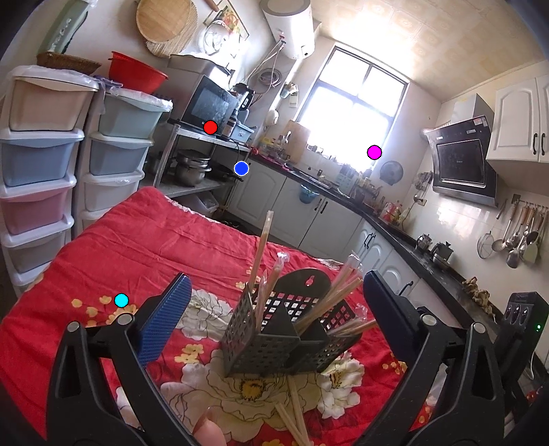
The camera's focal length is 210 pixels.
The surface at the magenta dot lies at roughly 2.341 m from the camera.
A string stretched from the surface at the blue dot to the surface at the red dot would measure 0.916 m.
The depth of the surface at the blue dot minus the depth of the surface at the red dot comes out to 0.914 m.
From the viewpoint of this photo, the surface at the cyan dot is 0.235 m away.
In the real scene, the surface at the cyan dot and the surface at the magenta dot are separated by 2.741 m, point to point.
